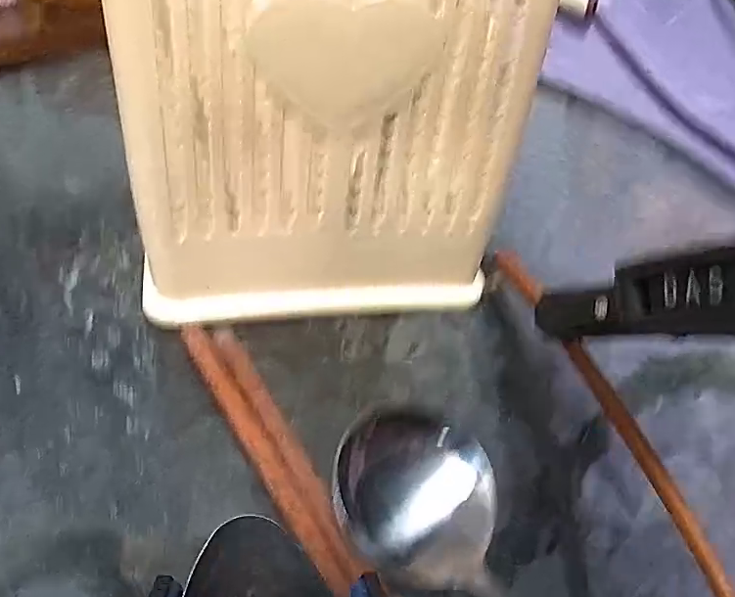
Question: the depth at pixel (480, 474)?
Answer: About 15.9 centimeters from the camera.

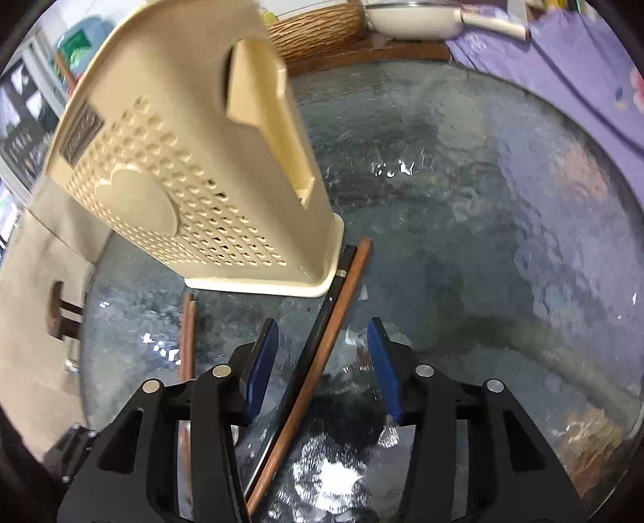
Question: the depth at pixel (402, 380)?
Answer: About 7.7 centimeters from the camera.

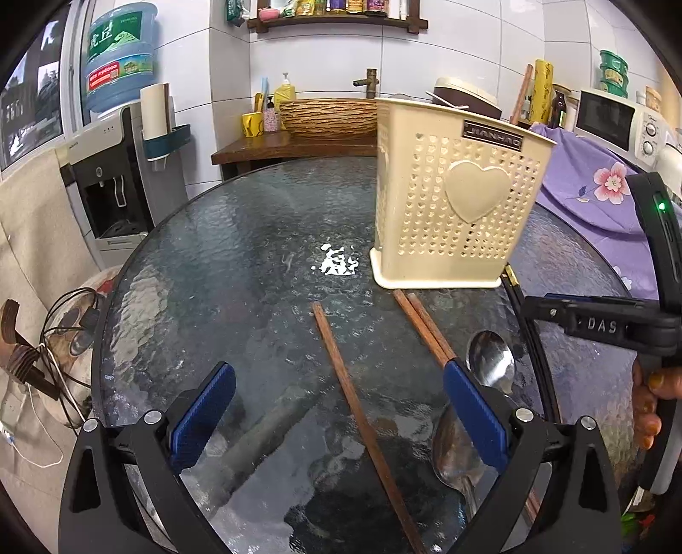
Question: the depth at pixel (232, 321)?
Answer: About 20.1 centimeters from the camera.

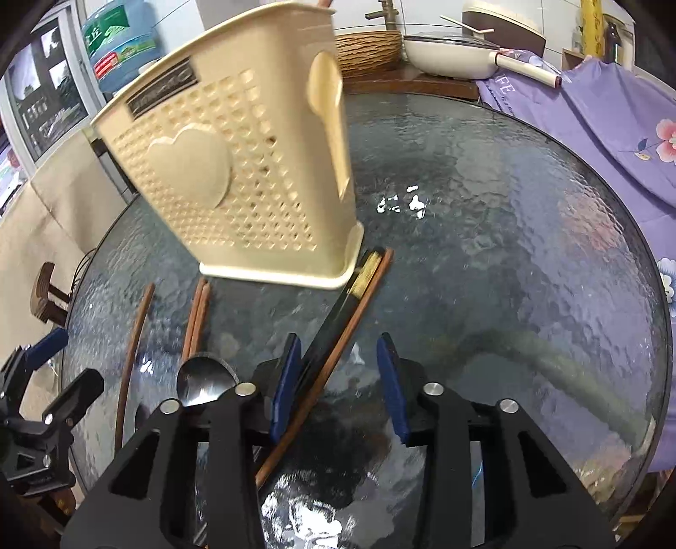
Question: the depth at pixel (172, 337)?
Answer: About 16.9 centimeters from the camera.

